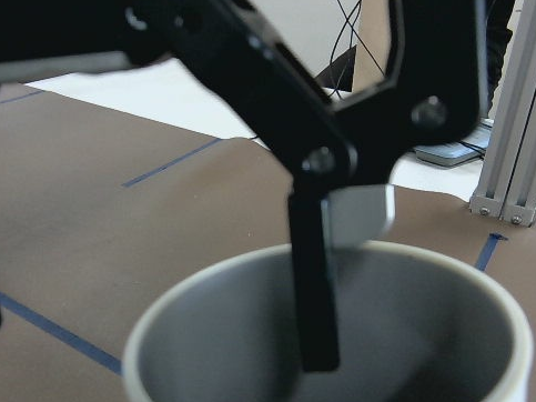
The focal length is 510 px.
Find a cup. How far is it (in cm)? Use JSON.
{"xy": [425, 392], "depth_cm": 14.2}
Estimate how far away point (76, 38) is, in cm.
9.7
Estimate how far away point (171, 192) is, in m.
0.610
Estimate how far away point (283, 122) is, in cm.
9.9
